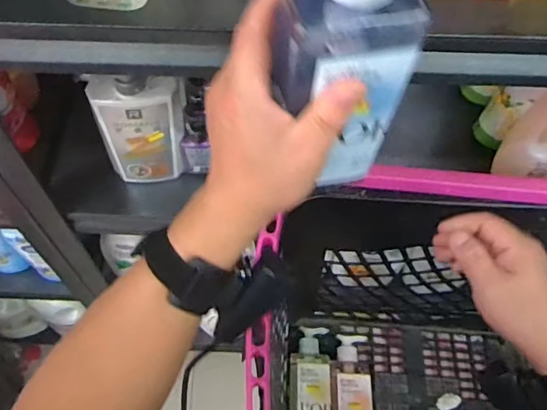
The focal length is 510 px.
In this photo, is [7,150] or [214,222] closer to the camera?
[214,222]

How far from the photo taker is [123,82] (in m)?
0.56

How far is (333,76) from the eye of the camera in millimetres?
266

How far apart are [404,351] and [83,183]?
66.8 cm

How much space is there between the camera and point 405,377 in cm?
99.3

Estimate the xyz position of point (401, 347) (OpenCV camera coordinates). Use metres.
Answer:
(0.240, 0.266, 1.015)

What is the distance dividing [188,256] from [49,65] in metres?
0.24

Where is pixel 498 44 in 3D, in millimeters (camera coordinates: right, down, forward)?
(189, -137, 432)

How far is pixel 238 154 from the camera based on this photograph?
0.968 feet

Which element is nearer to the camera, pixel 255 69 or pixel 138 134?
pixel 255 69

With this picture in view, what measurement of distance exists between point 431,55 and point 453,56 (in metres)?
0.02

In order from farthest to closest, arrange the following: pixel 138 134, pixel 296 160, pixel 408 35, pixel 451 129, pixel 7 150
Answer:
pixel 451 129
pixel 138 134
pixel 7 150
pixel 296 160
pixel 408 35

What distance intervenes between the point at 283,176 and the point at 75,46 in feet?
0.81

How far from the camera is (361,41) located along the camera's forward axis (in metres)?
0.27

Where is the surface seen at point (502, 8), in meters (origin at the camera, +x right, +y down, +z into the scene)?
(0.200, -0.173, 0.446)

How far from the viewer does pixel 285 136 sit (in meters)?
0.29

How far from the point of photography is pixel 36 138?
0.78 m

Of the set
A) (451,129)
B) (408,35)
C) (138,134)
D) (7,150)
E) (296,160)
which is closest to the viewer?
(408,35)

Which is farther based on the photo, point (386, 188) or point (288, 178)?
point (386, 188)

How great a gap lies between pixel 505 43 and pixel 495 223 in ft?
0.51

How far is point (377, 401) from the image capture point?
97.8 centimetres

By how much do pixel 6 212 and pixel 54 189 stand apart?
7.1 cm

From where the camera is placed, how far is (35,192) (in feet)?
2.12
